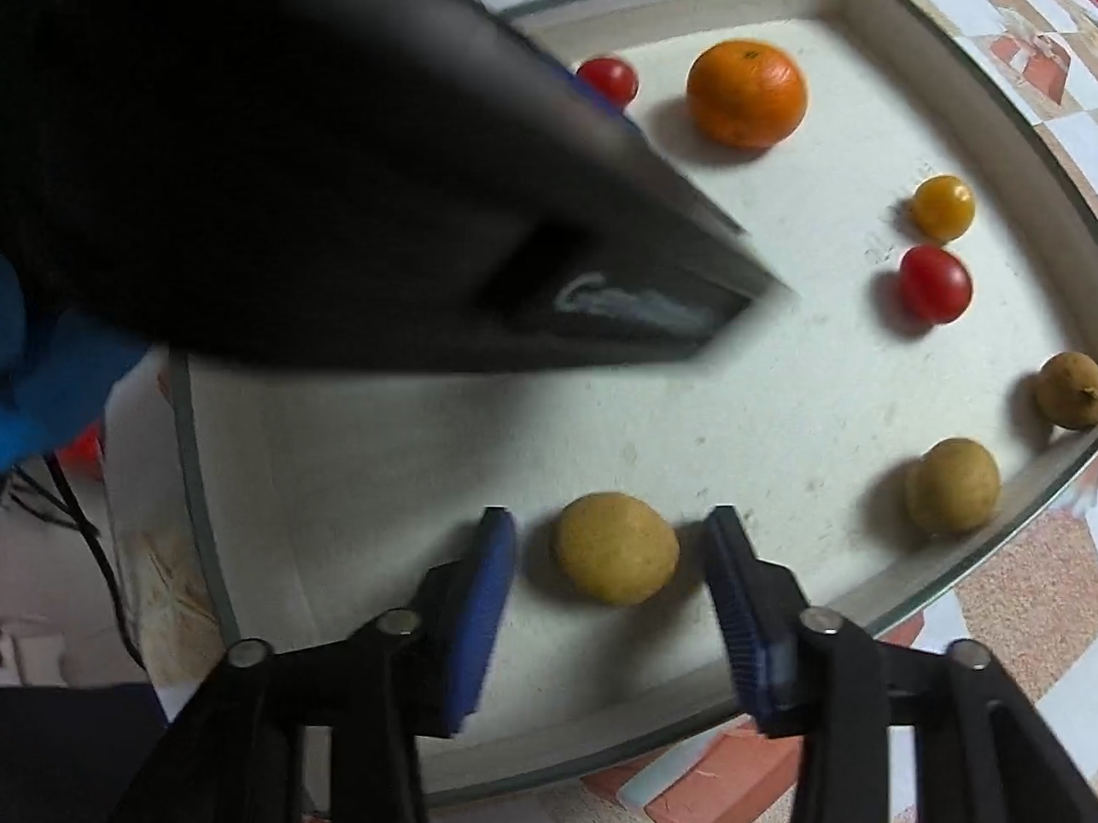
What does the dull yellow fruit at (612, 545) measure across? Roughly is fine. Use a full sentence. To fit around the dull yellow fruit at (612, 545), the fingers should spread 3 cm.
The dull yellow fruit at (612, 545) is how far from the camera? Roughly is fine. Use a full sentence. By my estimate, the dull yellow fruit at (612, 545) is 11 cm from the camera.
